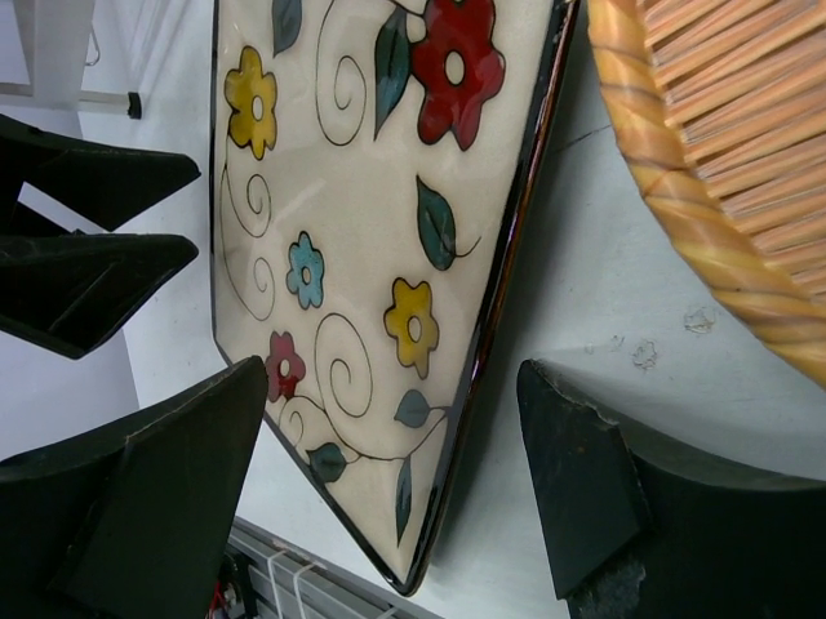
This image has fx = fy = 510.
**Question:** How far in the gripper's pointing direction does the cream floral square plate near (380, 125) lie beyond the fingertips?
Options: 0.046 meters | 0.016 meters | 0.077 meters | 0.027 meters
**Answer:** 0.077 meters

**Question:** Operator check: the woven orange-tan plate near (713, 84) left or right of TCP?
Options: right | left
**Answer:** right

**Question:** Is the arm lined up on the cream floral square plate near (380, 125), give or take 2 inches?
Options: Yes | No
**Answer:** Yes

